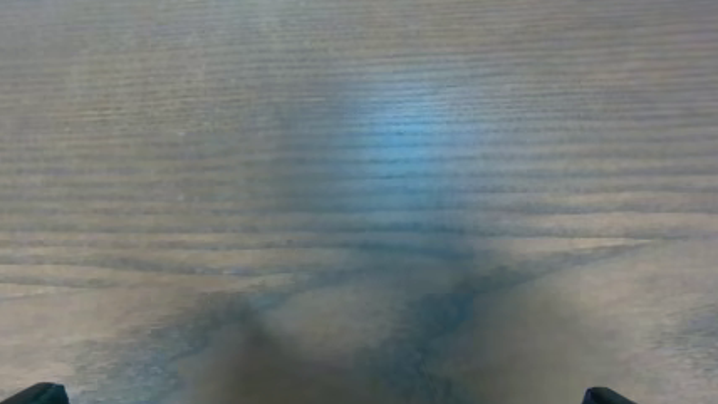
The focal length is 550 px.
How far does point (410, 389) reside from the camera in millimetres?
180

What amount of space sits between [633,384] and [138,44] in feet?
0.792

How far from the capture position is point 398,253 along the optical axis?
0.202 meters

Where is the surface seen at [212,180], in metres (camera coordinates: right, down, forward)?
(-0.059, -0.009, 0.214)

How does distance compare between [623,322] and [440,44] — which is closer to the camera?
[623,322]

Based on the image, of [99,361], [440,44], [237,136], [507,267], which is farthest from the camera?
[440,44]

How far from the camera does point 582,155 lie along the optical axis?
0.736ft

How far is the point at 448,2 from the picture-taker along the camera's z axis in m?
0.262

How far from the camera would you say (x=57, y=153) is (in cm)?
21.8

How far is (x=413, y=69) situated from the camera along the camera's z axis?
243mm

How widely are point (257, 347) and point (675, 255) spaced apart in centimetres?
15.4

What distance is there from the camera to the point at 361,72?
0.241 meters

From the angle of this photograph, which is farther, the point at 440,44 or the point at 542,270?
the point at 440,44

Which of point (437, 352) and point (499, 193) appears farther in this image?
point (499, 193)

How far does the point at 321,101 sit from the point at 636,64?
13.8 centimetres

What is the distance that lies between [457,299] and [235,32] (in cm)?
15.5

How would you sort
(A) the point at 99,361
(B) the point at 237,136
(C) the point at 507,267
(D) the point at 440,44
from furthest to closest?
(D) the point at 440,44
(B) the point at 237,136
(C) the point at 507,267
(A) the point at 99,361

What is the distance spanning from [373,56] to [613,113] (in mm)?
103

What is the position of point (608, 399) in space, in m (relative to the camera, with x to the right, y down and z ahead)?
(0.039, 0.031, 0.088)

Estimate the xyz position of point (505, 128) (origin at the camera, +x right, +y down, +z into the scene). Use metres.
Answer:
(0.060, -0.030, 0.229)

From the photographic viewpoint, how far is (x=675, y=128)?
232 mm

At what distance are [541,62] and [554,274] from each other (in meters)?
0.098

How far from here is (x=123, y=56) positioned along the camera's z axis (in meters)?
0.242
